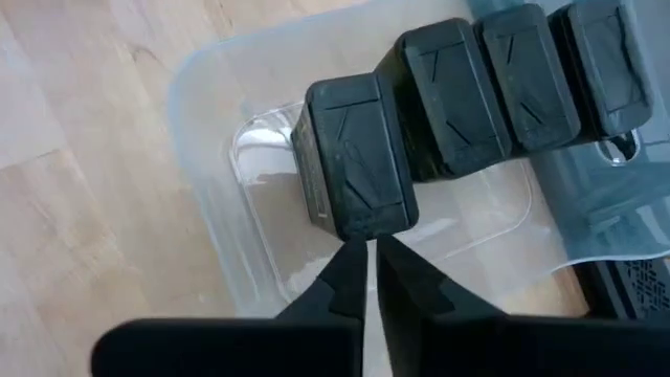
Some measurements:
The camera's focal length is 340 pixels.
- Pixel (521, 91) from pixel (598, 89), distance?
A: 36 mm B: 5 mm C: 18 mm D: 9 mm
- A: 36 mm
- How far does pixel (578, 281) lie from the point of view of this shot?
A: 137 mm B: 231 mm C: 390 mm D: 81 mm
- B: 231 mm
- the camera and pixel (458, 313) less than 30 mm apart?
A: Yes B: No
- B: No
- Can you tell me which is farther away, pixel (586, 57) or pixel (244, 179)?
A: pixel (586, 57) B: pixel (244, 179)
- B: pixel (244, 179)
- I need the actual distance from pixel (458, 313) to pixel (586, 57), not the on-screen one.
A: 34 mm B: 68 mm C: 134 mm
- C: 134 mm
- Distance of pixel (631, 37) from the lens?
A: 215 mm B: 142 mm
- B: 142 mm
- Distance of pixel (521, 91) from the lens?
A: 131 mm B: 87 mm
- A: 131 mm
- How far does pixel (598, 89) lie from the point of view of this shot?
A: 87 mm B: 138 mm
- B: 138 mm
